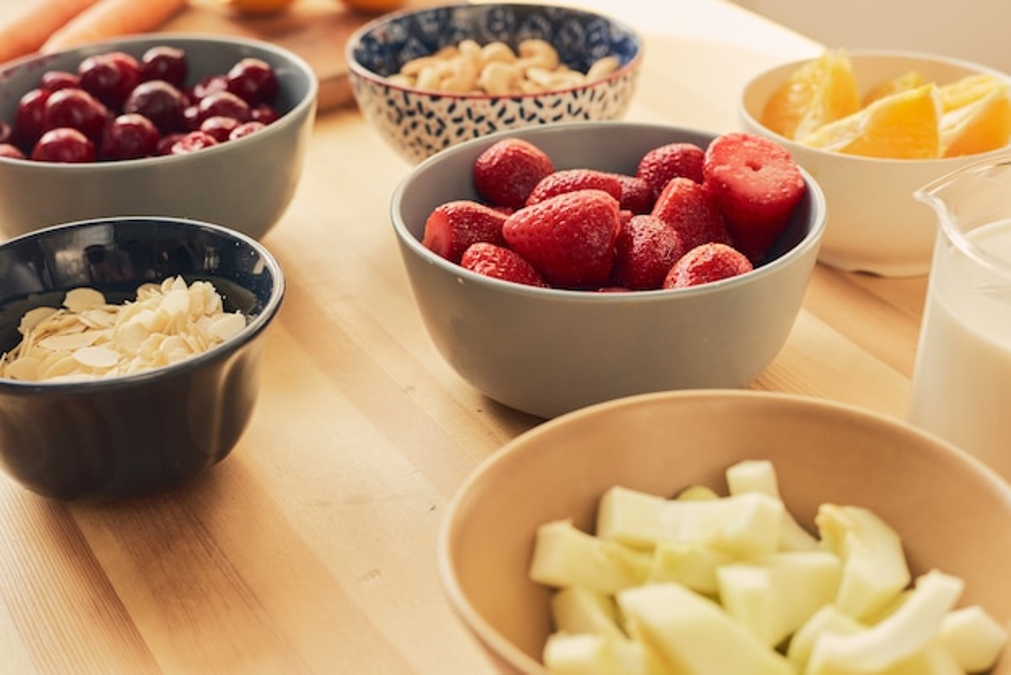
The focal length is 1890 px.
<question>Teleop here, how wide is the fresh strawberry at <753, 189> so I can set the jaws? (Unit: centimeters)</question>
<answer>3.2 centimeters</answer>
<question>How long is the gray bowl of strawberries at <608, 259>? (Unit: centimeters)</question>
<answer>13.8 centimeters</answer>
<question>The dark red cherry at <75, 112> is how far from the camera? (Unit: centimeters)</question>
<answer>75.0 centimeters</answer>
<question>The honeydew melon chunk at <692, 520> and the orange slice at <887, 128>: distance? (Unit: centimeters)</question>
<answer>24.8 centimeters</answer>
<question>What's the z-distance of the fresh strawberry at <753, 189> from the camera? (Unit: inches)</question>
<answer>25.7 inches</answer>
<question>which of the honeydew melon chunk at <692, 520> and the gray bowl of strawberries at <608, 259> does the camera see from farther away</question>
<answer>The gray bowl of strawberries</answer>
